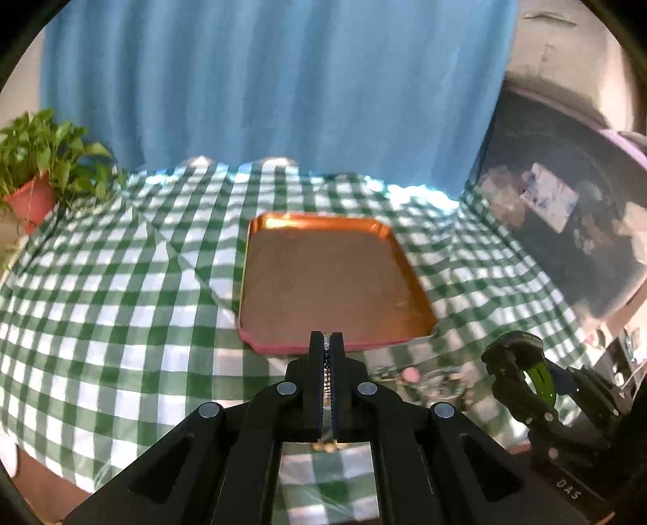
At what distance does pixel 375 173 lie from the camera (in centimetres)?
56.3

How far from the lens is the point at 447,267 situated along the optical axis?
392mm

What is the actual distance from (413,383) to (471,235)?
441mm

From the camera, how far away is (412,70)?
1.221 feet

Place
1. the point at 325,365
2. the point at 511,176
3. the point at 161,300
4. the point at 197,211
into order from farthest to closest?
the point at 511,176 > the point at 197,211 > the point at 161,300 > the point at 325,365

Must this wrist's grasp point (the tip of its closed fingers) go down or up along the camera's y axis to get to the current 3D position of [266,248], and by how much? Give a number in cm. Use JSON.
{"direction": "up", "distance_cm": 7.2}

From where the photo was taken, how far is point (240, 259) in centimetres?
33.1

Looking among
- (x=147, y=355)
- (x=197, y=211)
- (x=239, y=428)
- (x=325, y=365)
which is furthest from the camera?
(x=197, y=211)

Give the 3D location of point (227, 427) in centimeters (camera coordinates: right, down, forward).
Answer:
(-2.9, 4.7, 6.1)

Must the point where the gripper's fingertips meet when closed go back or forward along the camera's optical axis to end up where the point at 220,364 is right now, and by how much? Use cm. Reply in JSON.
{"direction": "forward", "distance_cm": 9.4}

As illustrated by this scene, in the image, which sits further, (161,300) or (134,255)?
(134,255)

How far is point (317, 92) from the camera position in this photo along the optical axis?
0.42 meters

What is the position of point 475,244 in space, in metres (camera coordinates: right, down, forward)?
(0.350, -0.065, 0.499)

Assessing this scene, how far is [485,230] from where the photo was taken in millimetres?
563

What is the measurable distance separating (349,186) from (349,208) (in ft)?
0.28

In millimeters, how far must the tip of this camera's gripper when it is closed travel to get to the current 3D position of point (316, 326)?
156

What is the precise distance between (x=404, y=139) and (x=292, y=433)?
0.59 metres

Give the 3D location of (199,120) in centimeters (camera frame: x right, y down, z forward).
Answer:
(-29.0, -35.4, 44.4)

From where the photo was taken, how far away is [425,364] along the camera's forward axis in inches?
10.43

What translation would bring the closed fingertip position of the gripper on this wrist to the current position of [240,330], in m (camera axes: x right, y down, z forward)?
(-0.086, 0.025, 0.111)

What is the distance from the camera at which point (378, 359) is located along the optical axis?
264 millimetres

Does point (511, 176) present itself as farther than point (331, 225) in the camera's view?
Yes

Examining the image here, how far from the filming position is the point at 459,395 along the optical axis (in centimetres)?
23.7

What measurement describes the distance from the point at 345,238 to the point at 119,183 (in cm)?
53.8

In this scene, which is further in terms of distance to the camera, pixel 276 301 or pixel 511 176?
pixel 511 176

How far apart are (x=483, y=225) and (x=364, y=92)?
46.7 cm

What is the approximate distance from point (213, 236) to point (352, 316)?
0.797 feet
